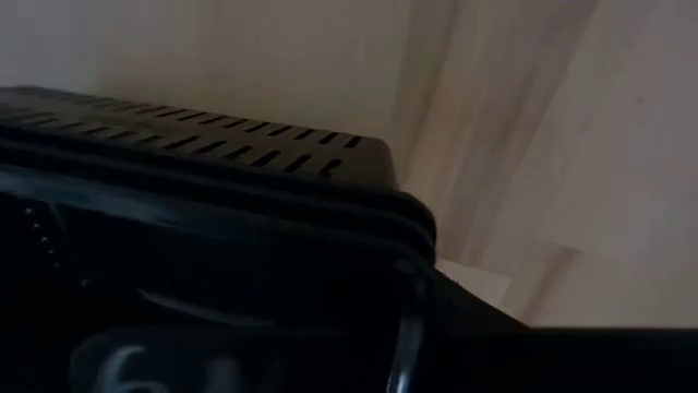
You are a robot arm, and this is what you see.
Q1. Can you see whether the surface at (669, 110) or the surface at (652, 239) is farther from the camera?
A1. the surface at (652, 239)

Q2. Depth estimate for the surface at (556, 202), please. Answer in centimeters. Roughly is fine. Write numbers in words.
A2. sixteen centimetres

Q3. What depth does the camera see the surface at (165, 216) at in centimeters? Roughly is fine. Write numbers in words.
A3. seven centimetres

Q4. how far between the surface at (652, 239) and the surface at (556, 202)
Answer in centimeters. Roughly is fine. Write numbers in words.
A4. five centimetres

